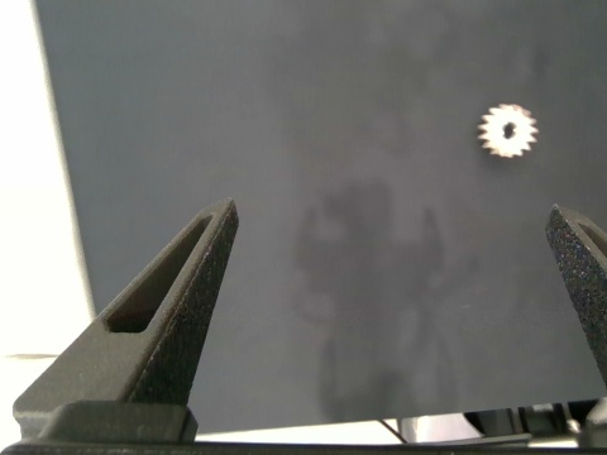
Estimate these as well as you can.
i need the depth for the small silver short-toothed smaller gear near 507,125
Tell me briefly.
341 mm from the camera.
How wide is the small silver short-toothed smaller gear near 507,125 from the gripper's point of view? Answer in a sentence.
I'd put it at 44 mm.
